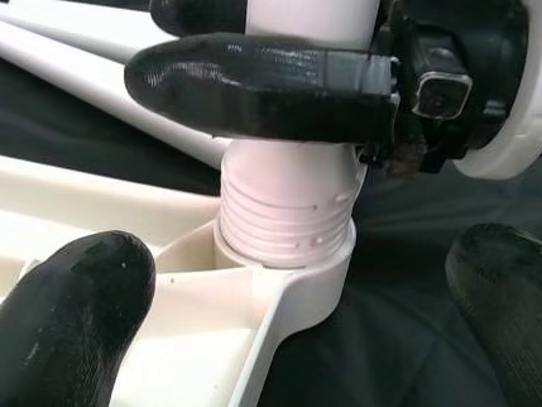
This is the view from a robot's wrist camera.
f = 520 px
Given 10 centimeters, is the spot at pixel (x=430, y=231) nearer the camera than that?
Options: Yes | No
No
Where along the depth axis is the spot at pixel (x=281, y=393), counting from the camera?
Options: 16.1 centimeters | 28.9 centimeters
16.1 centimeters
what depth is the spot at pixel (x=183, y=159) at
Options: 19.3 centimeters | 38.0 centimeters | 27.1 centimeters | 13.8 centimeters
27.1 centimeters
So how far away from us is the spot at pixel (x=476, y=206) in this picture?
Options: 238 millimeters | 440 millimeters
238 millimeters
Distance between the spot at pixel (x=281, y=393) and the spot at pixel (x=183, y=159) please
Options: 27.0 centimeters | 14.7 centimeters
14.7 centimeters
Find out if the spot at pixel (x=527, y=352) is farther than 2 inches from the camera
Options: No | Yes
Yes
